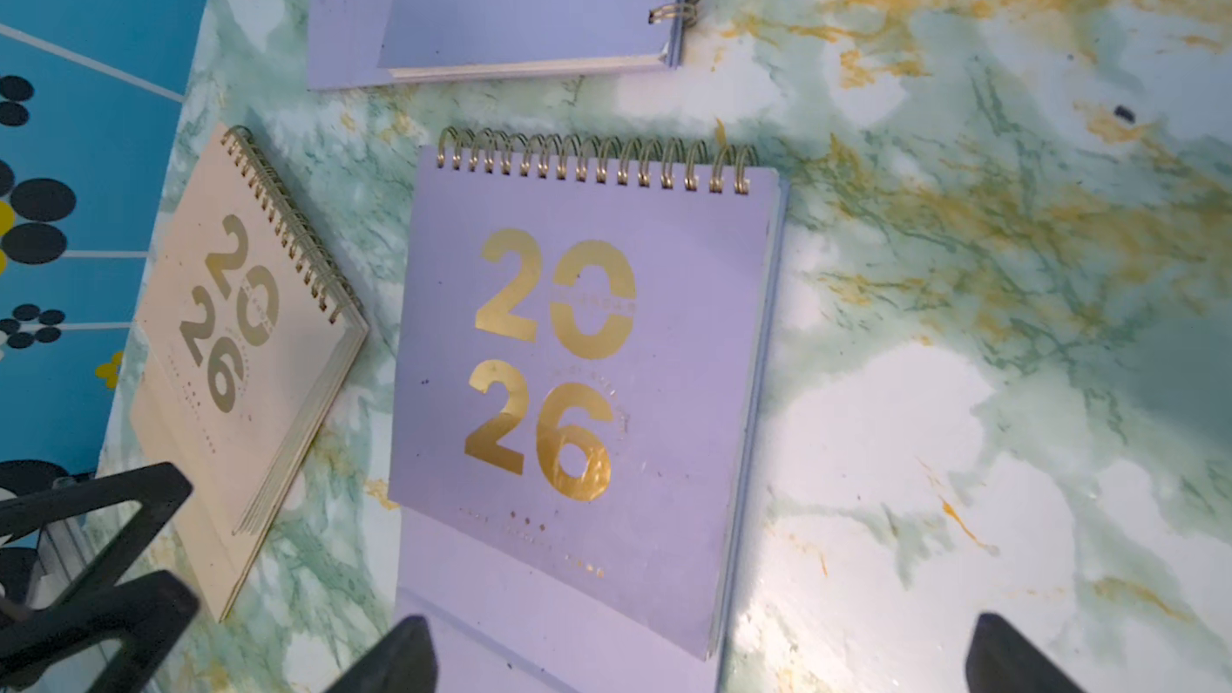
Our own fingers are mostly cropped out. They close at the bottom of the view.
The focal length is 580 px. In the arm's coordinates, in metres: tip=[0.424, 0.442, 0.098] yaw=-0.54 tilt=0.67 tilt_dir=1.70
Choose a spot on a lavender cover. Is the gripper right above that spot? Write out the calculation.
Lavender cover: pixel (638, 546)
Going straight down, the gripper lands at: (812, 517)
Gap right in the image ≈ -0.056 m
Gap up in the image ≈ -0.016 m
Image right, in the arm's axes = (cos(yaw), sin(yaw)) = (cos(-0.54), sin(-0.54)) = (0.858, -0.514)
Image up, in the arm's axes = (-sin(yaw), cos(yaw)) = (0.514, 0.858)
Move = gap right × image right + gap up × image up = -0.056 × (0.858, -0.514) + (-0.016) × (0.514, 0.858) = (-0.056, 0.015) m
Goal = tip + move = (0.424, 0.442) + (-0.056, 0.015) = (0.368, 0.457) m
Distance to move = √((-0.056)² + 0.015²) = 0.058 m
Lined up (within 0.02 m)? 0.058 ≥ 0.02, so no
